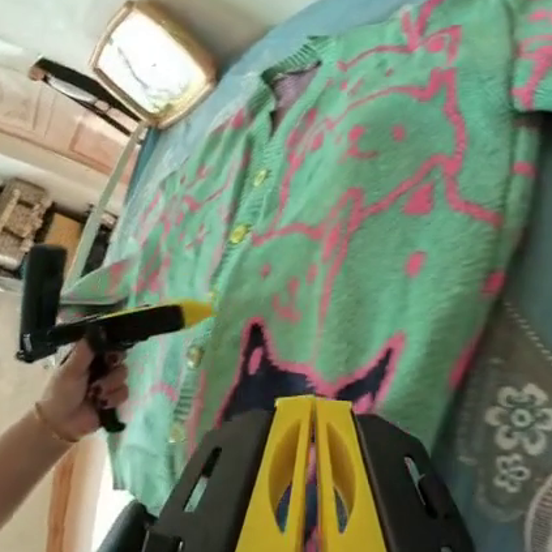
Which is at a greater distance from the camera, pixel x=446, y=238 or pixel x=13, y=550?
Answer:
Pixel x=13, y=550.
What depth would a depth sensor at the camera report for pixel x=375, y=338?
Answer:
0.238 m.
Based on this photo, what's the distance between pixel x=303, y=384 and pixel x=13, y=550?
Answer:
4.173 m.
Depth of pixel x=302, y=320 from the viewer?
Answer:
0.318 m.
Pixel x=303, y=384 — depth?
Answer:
0.282 m.
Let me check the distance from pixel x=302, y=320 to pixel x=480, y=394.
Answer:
0.168 m.
